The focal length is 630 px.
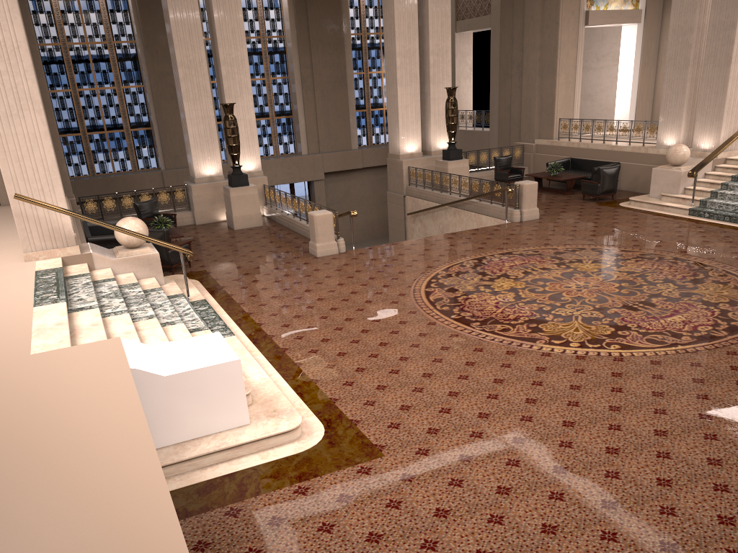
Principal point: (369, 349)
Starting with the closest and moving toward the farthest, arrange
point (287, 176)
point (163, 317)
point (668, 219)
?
point (163, 317)
point (668, 219)
point (287, 176)

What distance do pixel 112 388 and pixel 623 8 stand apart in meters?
20.8

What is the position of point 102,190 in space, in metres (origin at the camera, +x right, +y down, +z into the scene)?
(-8.74, -5.22, 20.85)

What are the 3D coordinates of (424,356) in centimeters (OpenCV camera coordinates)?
(66, 8, 753)

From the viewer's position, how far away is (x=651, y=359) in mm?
7063

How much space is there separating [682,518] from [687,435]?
1234 millimetres

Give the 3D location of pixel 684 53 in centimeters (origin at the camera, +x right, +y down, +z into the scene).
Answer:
(723, -678, 1455)

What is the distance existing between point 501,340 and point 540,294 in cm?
191

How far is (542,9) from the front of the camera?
725 inches

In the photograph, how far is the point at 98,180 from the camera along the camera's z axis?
67.9 feet

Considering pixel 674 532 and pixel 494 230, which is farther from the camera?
pixel 494 230

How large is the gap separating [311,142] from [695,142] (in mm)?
13451

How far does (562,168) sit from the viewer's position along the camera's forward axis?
55.3 ft

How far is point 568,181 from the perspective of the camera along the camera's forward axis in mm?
16462

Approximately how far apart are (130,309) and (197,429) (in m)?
2.94

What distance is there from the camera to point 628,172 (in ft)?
54.2

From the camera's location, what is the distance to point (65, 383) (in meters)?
5.06

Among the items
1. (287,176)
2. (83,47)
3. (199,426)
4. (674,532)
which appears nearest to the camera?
(674,532)

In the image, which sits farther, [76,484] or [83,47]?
[83,47]

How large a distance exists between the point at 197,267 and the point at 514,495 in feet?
28.7

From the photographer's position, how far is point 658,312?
8.43 m

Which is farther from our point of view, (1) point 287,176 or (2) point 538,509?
(1) point 287,176

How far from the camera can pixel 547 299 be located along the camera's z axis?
30.0ft
